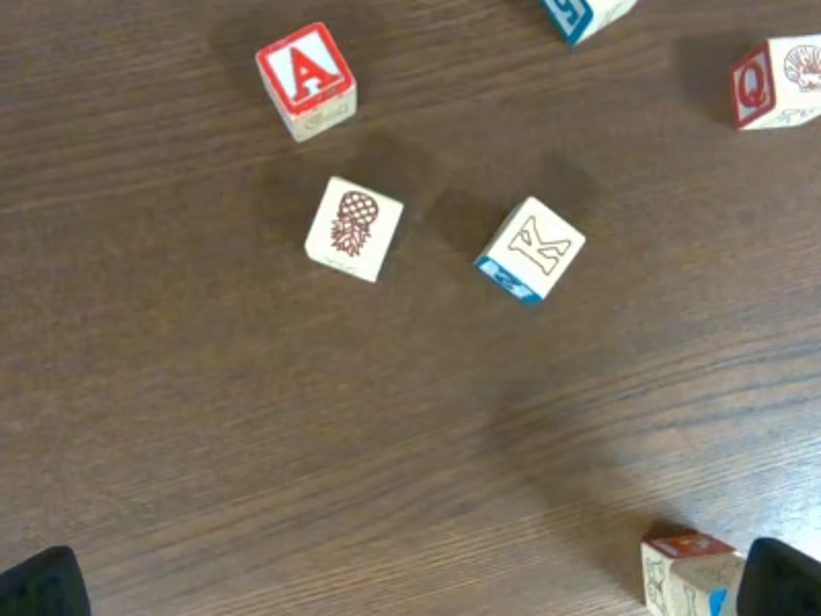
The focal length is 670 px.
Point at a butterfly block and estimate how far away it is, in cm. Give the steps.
Pixel: (304, 72)
Endpoints: (272, 100), (345, 63)
Span in the image = sqrt((345 - 272)^2 + (100 - 63)^2) = 82 px
Actual span ≈ 3.3 cm
Depth = focal length * actual span / span in the image = 670 * 3.3 / 82 = 27.0 cm
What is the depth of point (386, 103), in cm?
29.7
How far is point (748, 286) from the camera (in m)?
0.308
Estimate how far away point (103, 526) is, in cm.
27.8
